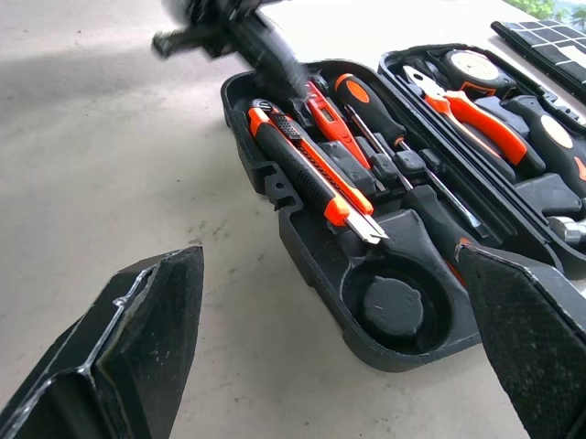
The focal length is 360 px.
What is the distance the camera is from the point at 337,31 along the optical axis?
0.382 metres

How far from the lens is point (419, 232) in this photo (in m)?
0.217

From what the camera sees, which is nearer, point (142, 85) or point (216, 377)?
point (216, 377)

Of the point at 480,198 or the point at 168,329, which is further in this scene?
the point at 480,198

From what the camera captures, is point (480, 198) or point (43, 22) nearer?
point (480, 198)

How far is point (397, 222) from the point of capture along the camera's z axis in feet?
0.728

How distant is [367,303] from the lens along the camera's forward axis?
0.628ft

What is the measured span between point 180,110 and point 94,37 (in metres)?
0.134

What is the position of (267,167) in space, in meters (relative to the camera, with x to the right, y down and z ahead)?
(-0.013, -0.035, 0.229)

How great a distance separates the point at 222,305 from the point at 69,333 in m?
0.138

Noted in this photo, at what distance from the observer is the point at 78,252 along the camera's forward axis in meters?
0.204

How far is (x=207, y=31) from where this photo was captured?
0.774 feet

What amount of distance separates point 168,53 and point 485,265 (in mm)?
231

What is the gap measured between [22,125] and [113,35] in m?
0.135

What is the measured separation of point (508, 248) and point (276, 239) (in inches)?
5.87

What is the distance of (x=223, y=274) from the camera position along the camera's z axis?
8.21 inches

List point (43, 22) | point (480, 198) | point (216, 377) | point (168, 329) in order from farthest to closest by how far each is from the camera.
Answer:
point (43, 22)
point (480, 198)
point (216, 377)
point (168, 329)

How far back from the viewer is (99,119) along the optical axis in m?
0.270

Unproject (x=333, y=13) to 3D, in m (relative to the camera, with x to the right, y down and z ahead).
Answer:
(0.052, -0.240, 0.406)

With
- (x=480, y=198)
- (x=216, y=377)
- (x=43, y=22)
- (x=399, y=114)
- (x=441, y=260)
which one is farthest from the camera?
(x=43, y=22)

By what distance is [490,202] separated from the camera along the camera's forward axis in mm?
236

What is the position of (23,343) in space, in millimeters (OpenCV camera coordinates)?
(-129, 59, 172)
